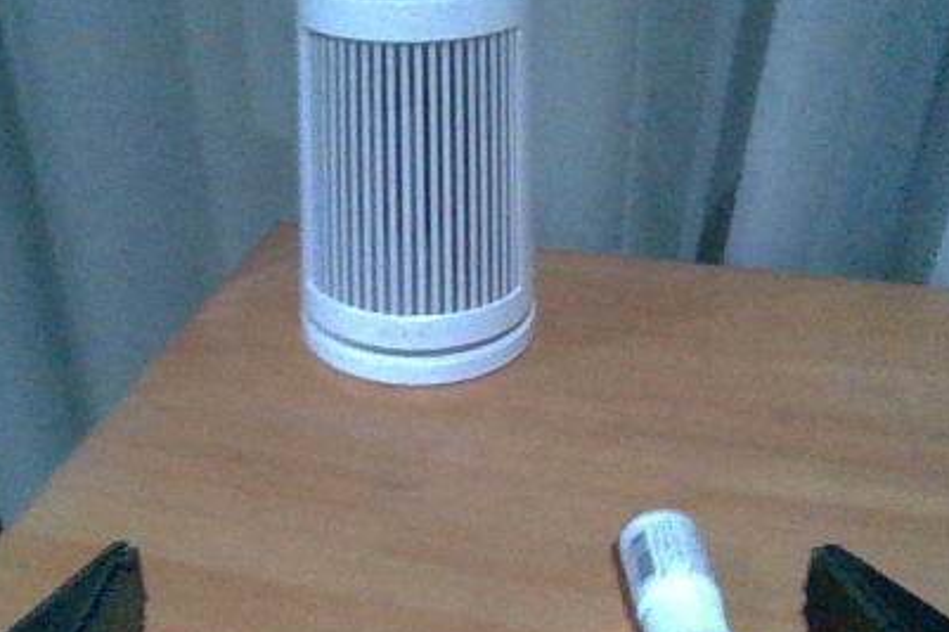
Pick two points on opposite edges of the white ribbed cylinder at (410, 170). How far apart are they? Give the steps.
Physical size ≈ 10.8 cm
Endpoints: (299, 170), (526, 170)
Size in the image = 526 − 299 = 227 px
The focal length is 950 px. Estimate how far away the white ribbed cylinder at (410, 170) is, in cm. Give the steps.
Distance = focal length × physical size ÷ size in the image = 950 × 10.8 ÷ 227 = 45.2 cm
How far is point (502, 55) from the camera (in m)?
0.409
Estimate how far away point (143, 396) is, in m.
0.472
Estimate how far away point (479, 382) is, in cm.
47.5
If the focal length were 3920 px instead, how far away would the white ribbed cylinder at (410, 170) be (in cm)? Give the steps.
Distance = focal length × physical size ÷ size in the image = 3920 × 10.8 ÷ 227 = 186.5 cm
